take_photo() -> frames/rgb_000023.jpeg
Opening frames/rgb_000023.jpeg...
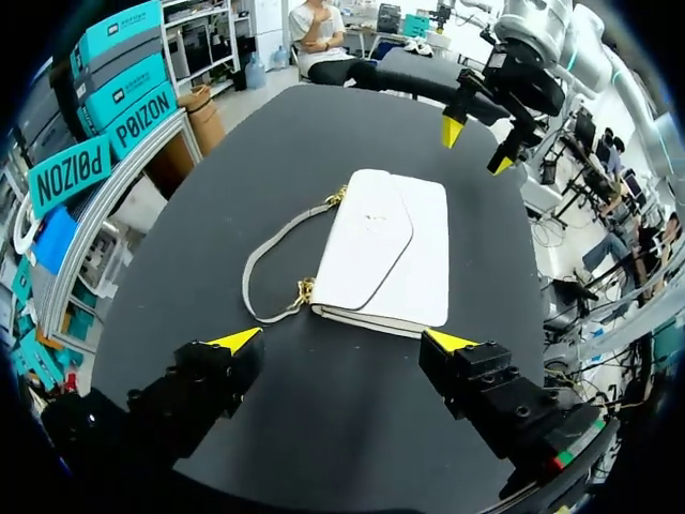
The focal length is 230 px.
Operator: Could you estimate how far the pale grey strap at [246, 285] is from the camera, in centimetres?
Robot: 26.7 cm
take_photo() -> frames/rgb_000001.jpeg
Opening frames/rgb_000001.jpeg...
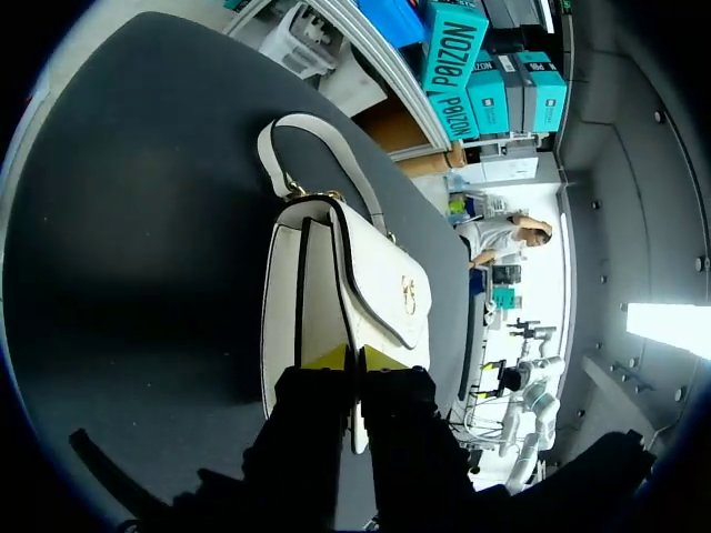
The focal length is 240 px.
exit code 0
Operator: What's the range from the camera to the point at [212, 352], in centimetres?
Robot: 11.7 cm
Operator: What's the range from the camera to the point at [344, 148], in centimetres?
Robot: 21.7 cm
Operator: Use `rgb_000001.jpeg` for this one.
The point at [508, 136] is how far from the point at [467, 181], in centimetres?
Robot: 165.6 cm
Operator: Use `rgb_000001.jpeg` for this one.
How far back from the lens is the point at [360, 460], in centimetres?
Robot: 23.7 cm
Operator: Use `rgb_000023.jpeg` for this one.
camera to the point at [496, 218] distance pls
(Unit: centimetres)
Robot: 34.2 cm
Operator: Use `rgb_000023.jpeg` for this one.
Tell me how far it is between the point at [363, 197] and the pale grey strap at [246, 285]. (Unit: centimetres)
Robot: 18.3 cm
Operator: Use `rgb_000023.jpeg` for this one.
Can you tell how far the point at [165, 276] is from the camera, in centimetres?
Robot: 26.6 cm
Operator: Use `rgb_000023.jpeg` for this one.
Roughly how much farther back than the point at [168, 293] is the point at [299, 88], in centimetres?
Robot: 35.5 cm
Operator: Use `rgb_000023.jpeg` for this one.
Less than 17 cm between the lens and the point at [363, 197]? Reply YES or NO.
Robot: NO
